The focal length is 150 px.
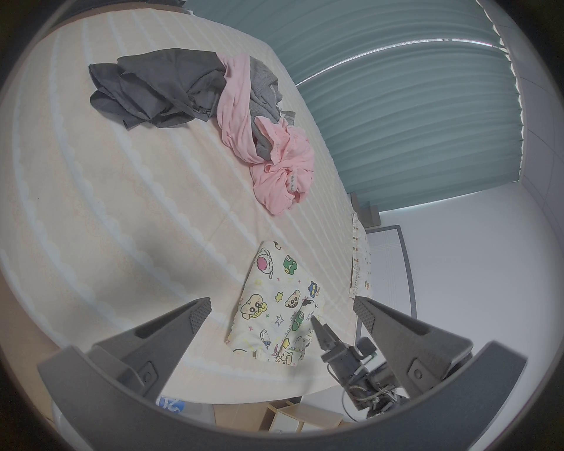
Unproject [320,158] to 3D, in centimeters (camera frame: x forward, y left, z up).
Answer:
(87.0, -23.7, 41.0)

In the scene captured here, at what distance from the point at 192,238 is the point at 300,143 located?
28.7 cm

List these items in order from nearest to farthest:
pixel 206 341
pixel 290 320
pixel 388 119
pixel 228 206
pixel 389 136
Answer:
pixel 206 341, pixel 228 206, pixel 290 320, pixel 388 119, pixel 389 136

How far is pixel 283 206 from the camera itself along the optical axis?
35.9cm

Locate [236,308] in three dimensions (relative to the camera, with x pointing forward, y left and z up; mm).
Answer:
(240, 78, -145)

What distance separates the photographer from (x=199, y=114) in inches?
9.32

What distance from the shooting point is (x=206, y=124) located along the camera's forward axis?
0.838ft

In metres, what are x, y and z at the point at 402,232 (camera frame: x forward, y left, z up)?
(1.342, -1.283, -0.079)

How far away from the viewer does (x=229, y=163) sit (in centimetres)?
29.3

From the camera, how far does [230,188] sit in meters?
0.286

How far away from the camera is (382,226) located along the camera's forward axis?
153.2 centimetres

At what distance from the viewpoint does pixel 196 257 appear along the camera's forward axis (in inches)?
8.15

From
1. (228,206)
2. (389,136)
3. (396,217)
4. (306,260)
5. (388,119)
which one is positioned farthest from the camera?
(396,217)

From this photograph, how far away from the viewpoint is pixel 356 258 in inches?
40.03

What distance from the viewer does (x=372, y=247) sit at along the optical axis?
55.34 inches

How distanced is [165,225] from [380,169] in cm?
175.9

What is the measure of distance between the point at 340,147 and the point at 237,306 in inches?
61.48

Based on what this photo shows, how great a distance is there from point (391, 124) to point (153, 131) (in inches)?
63.86

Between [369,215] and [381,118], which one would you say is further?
[369,215]

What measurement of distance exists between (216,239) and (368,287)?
106.1 centimetres

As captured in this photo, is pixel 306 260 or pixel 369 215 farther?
pixel 369 215

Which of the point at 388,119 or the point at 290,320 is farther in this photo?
the point at 388,119

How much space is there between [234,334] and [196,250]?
0.474ft
